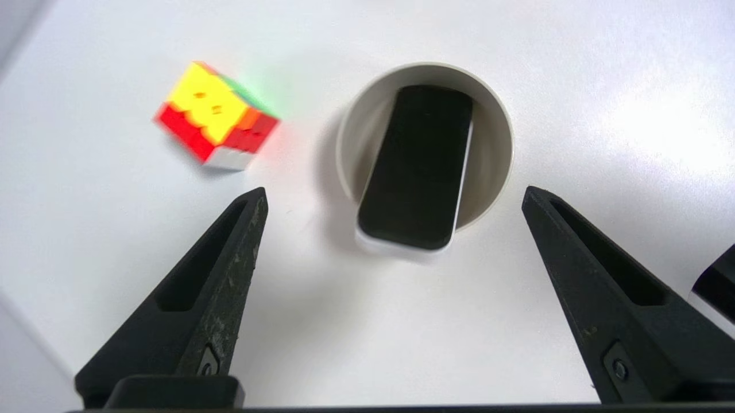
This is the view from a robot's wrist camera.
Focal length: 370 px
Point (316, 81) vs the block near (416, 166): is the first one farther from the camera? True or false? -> True
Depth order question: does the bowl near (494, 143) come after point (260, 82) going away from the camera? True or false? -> False
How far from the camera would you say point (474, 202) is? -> 26 centimetres or so.
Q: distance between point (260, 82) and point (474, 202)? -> Straight line: 21 centimetres.
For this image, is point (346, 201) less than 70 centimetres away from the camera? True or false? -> True
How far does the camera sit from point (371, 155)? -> Depth: 29 centimetres.
